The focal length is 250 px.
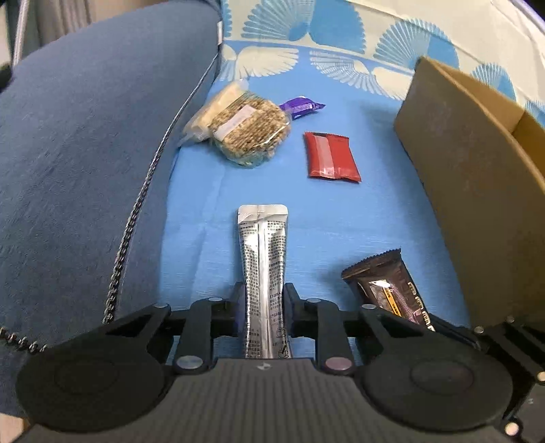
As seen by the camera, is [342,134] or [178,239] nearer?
[178,239]

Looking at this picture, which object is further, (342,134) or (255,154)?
(342,134)

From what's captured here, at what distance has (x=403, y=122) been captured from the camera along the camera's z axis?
0.998ft

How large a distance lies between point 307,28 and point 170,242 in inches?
20.66

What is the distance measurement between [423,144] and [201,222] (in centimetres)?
27.5

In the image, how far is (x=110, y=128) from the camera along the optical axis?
133 millimetres

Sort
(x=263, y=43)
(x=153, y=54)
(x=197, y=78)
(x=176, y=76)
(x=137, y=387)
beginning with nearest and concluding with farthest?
(x=137, y=387)
(x=153, y=54)
(x=176, y=76)
(x=197, y=78)
(x=263, y=43)

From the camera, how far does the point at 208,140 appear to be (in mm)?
282

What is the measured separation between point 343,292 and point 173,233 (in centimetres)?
14.8

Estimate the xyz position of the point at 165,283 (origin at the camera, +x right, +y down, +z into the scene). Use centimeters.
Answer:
(-7.8, 4.3, 18.0)

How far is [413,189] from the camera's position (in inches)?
10.23

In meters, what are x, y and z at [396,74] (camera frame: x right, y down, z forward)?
(0.309, -0.363, 0.463)

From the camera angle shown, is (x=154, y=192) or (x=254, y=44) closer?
(x=154, y=192)

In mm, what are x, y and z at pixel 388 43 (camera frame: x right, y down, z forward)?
(285, -431, 422)

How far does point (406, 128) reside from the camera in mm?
296

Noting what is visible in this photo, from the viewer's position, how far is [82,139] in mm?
109

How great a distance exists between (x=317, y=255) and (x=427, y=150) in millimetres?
199

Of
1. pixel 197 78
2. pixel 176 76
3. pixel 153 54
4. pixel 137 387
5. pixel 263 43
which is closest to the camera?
pixel 137 387

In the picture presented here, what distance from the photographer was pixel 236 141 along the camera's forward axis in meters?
0.247

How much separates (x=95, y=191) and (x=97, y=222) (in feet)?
0.060

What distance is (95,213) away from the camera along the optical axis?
0.126m

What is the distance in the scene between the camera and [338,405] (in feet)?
0.148
